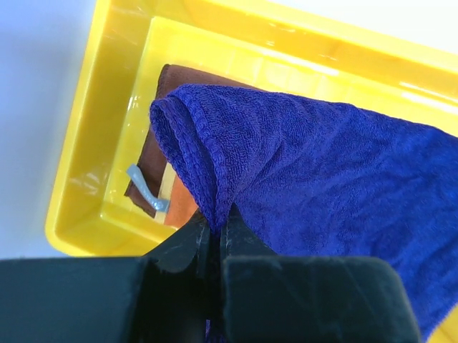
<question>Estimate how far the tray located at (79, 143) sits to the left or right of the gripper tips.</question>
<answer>Left by 0.126 m</answer>
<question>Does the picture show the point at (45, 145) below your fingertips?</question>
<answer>No</answer>
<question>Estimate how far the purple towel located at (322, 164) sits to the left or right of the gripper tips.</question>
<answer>Right by 0.075 m</answer>
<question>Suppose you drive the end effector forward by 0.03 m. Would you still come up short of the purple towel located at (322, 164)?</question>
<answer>Yes</answer>
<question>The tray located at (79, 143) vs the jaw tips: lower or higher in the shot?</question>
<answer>Higher</answer>
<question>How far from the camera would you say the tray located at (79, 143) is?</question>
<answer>0.242 m</answer>
